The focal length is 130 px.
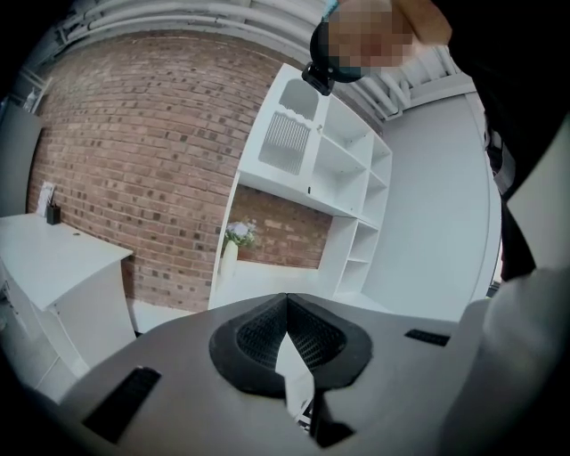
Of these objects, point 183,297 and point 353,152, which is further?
point 353,152

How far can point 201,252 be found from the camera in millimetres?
712

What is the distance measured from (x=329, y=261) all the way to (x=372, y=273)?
63.2cm

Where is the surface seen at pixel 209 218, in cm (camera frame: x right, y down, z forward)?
(-43.3, -4.5, 70.6)

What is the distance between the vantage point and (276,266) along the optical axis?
0.83 meters

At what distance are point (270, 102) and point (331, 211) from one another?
2.167 ft

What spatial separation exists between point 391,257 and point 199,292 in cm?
153.6

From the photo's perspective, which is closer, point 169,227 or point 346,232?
point 169,227

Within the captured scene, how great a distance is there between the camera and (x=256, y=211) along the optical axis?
0.81 meters

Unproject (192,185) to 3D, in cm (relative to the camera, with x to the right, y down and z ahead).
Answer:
(-51.5, -22.7, 64.1)

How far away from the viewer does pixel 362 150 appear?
77.6cm

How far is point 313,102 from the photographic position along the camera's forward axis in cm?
51.6

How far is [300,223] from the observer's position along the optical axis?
942 millimetres

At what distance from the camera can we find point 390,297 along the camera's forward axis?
3.012 ft

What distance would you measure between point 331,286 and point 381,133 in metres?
1.80

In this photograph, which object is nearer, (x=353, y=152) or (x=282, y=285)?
(x=282, y=285)

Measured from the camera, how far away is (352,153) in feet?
2.82

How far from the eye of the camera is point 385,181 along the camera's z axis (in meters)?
0.87

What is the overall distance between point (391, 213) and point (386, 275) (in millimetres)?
584

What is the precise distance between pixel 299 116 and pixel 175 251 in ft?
3.15

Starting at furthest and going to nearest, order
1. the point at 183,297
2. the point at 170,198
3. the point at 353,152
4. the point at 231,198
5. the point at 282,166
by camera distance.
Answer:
the point at 353,152, the point at 183,297, the point at 170,198, the point at 282,166, the point at 231,198

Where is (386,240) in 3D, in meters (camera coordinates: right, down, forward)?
(0.945, 0.134, 1.081)

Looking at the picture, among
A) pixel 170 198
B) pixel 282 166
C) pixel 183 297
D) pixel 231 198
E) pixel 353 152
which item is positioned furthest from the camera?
pixel 353 152
